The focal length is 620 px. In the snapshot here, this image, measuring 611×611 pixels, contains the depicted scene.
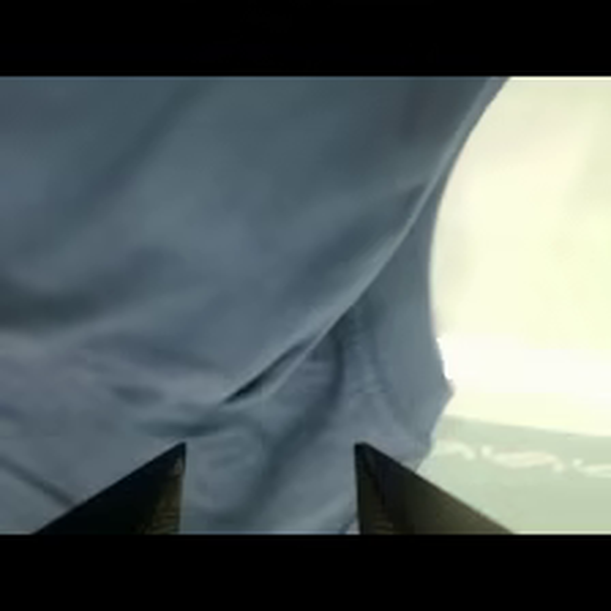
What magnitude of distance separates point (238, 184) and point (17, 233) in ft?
0.247

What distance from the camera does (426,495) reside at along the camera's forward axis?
15.3cm

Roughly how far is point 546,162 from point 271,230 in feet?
0.276

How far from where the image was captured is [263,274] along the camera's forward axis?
0.213 m

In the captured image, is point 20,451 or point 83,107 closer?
point 83,107

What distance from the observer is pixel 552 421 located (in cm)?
25.9

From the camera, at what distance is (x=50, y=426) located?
27.0 cm

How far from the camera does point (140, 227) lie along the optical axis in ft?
0.658

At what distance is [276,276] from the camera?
8.43 inches

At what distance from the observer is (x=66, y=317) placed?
0.747 feet

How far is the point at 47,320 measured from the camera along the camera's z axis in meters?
0.229

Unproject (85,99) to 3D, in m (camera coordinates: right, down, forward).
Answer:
(-0.050, -0.067, 0.175)

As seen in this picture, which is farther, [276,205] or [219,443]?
[219,443]

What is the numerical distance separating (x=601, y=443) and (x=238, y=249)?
179mm

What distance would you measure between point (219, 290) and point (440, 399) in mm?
102

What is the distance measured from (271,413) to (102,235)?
0.336 ft

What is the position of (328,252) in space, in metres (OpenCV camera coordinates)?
(0.021, -0.029, 0.206)

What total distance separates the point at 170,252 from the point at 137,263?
12mm

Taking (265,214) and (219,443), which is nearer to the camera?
(265,214)

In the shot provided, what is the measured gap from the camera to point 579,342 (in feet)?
0.755

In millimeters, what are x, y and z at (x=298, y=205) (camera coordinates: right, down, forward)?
(10, -42, 195)
